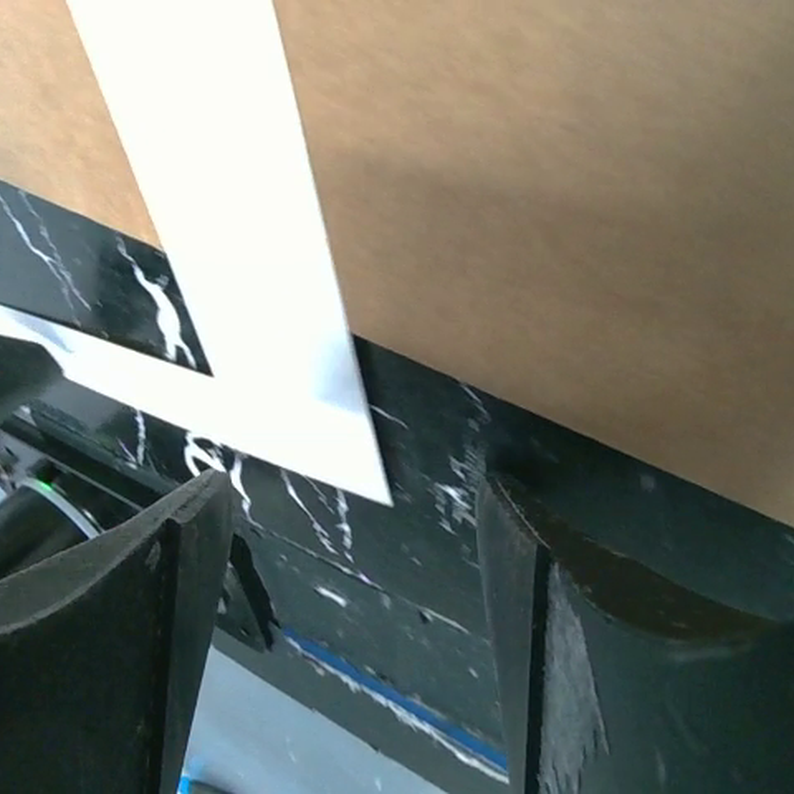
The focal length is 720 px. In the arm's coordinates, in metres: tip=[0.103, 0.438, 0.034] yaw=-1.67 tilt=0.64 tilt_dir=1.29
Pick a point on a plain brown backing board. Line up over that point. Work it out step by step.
Plain brown backing board: at (705, 215)
Where the gripper would land: (398, 438)
Gap right in the picture ≈ 0.047 m
Gap up in the picture ≈ 0.071 m
Picture right, in the arm's axes = (cos(yaw), sin(yaw)) = (cos(-1.67), sin(-1.67)) = (-0.099, -0.995)
Picture up, in the arm's axes = (-sin(yaw), cos(yaw)) = (0.995, -0.099)
Move = gap right · picture right + gap up · picture up = 0.047 · (-0.099, -0.995) + 0.071 · (0.995, -0.099) = (0.066, -0.054) m
New position = tip + move = (0.103, 0.438) + (0.066, -0.054) = (0.169, 0.384) m
Distance to move = √(0.066² + (-0.054)²) = 0.085 m
Lined up before the move (within 0.02 m)? 0.085 ≥ 0.02, so no
